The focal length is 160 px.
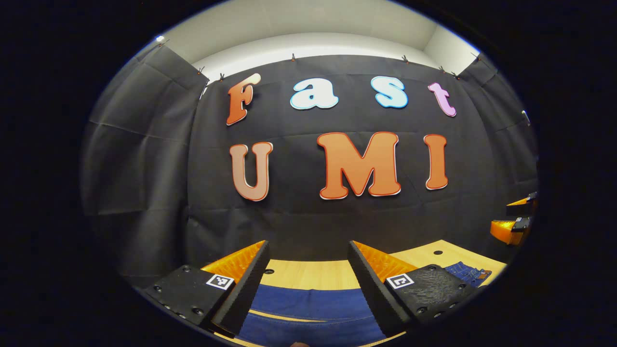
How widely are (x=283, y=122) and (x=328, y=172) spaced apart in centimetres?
37.8

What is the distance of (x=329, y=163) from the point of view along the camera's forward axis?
728 millimetres

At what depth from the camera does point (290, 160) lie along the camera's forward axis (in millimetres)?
761

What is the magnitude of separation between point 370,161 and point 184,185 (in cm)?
109.6

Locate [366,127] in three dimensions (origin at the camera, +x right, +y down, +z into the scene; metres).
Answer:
(0.299, -0.290, 0.722)

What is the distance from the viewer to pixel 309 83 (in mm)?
748

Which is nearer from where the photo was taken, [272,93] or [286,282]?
[286,282]

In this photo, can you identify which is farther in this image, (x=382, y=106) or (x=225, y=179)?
(x=225, y=179)

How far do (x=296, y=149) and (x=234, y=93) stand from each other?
65.1 centimetres

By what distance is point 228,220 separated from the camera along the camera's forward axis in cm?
83.5

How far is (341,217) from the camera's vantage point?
739 millimetres

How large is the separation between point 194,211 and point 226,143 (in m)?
0.552

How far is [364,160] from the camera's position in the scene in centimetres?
70.4

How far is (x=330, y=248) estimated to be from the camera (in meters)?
0.763

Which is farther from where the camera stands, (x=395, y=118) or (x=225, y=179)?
(x=225, y=179)

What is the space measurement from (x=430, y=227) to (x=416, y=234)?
110 millimetres

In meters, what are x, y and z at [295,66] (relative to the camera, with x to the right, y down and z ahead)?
(-0.085, -0.825, 0.761)

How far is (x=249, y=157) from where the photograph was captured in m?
0.784

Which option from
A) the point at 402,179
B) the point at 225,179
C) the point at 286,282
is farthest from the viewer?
the point at 225,179

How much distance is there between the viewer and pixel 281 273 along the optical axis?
668 mm

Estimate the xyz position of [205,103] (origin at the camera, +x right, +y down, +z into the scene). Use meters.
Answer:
(-0.754, -0.614, 0.819)

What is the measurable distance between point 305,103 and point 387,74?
631 millimetres

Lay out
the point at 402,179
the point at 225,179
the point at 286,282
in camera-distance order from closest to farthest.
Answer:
the point at 286,282 → the point at 402,179 → the point at 225,179
